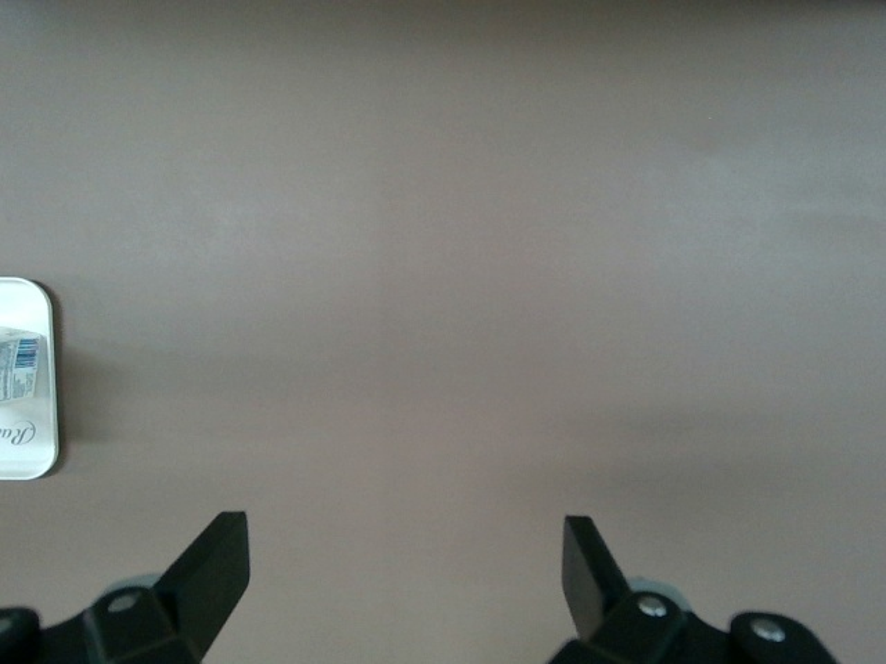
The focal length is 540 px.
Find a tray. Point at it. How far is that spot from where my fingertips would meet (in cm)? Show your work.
Where the fingertips would meet: at (411, 529), depth ≈ 16.4 cm
Tray: at (28, 465), depth ≈ 58.0 cm
Forward = object depth - fingertip depth = 58.0 - 16.4 = 41.6 cm
Right of the fingertips ≈ -44.6 cm
Down from the fingertips ≈ 8.4 cm
Total distance = √(forward² + right² + down²) = √(41.6² + (-44.6)² + 8.4²) = 61.6 cm
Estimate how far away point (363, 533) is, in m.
0.600
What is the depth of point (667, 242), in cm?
57.9
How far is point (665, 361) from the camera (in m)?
0.589
